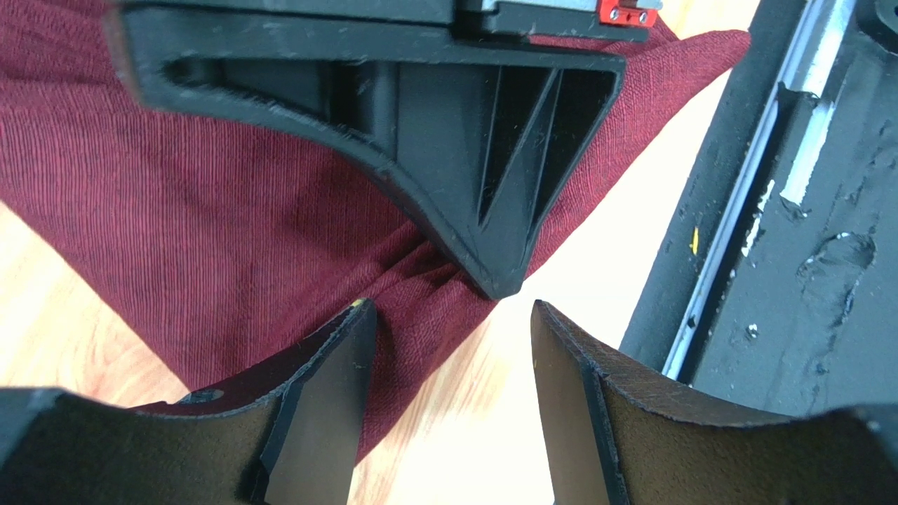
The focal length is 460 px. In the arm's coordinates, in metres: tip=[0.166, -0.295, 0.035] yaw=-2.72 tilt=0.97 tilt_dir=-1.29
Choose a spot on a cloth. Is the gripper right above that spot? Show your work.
Cloth: at (216, 223)
Spot straight below the gripper: (451, 314)
Gap right in the picture ≈ -0.079 m
Gap up in the picture ≈ 0.030 m
Picture right, in the arm's axes = (cos(yaw), sin(yaw)) = (cos(-2.72), sin(-2.72)) = (-0.912, -0.409)
Picture up, in the arm's axes = (-sin(yaw), cos(yaw)) = (0.409, -0.912)
Move = gap right × picture right + gap up × picture up = -0.079 × (-0.912, -0.409) + 0.030 × (0.409, -0.912) = (0.084, 0.005) m
Goal = tip + move = (0.166, -0.295) + (0.084, 0.005) = (0.250, -0.290) m
Length of the move = √(0.084² + 0.005²) = 0.084 m
Lined up (within 0.02 m)? 0.084 ≥ 0.02, so no
